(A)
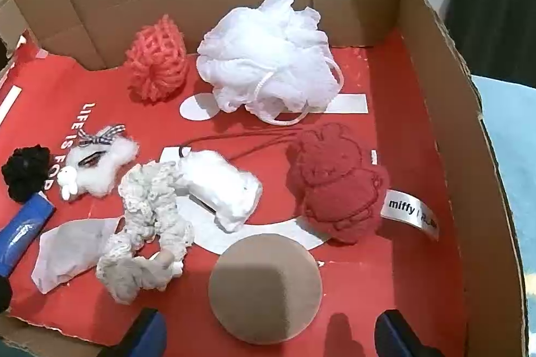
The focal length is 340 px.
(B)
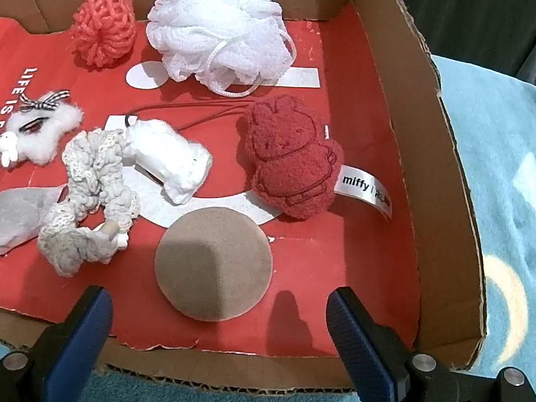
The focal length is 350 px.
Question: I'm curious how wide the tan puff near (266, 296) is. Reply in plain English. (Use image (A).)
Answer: Approximately 5.4 centimeters.

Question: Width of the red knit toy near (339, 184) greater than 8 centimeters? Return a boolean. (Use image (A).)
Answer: false

